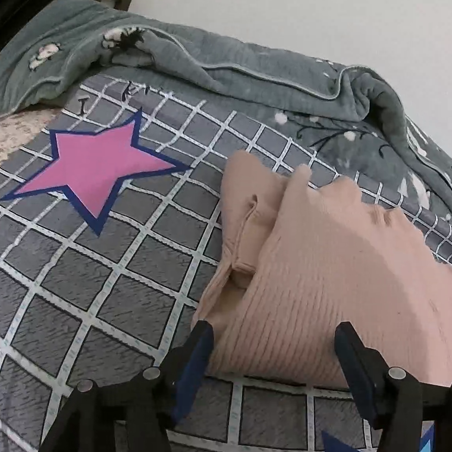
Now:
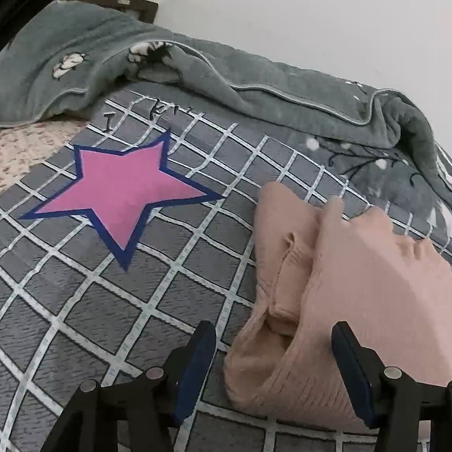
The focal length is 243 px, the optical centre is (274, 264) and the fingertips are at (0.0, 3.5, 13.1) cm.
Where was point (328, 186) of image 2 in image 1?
[296, 157]
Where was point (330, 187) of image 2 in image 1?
[298, 158]
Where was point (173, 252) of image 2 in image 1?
[143, 218]
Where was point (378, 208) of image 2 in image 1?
[347, 177]
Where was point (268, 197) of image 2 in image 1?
[234, 166]
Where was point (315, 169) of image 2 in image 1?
[282, 141]
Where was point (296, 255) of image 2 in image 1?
[259, 214]
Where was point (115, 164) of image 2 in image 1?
[89, 144]
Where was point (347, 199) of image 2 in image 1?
[315, 169]
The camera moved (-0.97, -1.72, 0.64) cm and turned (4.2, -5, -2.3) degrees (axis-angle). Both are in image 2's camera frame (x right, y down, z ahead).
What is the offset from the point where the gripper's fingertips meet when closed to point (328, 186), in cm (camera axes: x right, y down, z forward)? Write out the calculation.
Same point in image 1: (296, 157)
Lens distortion: small
With the camera's turn undone = (296, 157) rotated by (-4.2, 5, 2.3) degrees = (321, 178)
Parallax in y = 178 - 186 = -8 px, too small to triangulate
Depth by eye: about 30.4 cm
Right of the camera: about 7.2 cm
Down from the camera: about -10.4 cm
Offset = (right, down, depth) - fingertips = (7.2, -10.4, 30.4) - (0.0, 3.5, 13.1) = (7.2, -13.9, 17.3) cm
Would closing now pinch that exact spot? no
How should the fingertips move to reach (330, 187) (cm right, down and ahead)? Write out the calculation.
Same point in image 1: (298, 158)
Lens distortion: small
With the camera's turn undone = (298, 158) rotated by (-4.2, 5, 2.3) degrees = (322, 179)
Parallax in x = 322 - 330 = -8 px, too small to triangulate
Depth by eye: about 30.6 cm
Right of the camera: about 7.5 cm
Down from the camera: about -10.3 cm
Offset = (right, down, depth) - fingertips = (7.5, -10.3, 30.6) - (0.0, 3.5, 13.1) = (7.5, -13.8, 17.5) cm
Would closing now pinch that exact spot? no
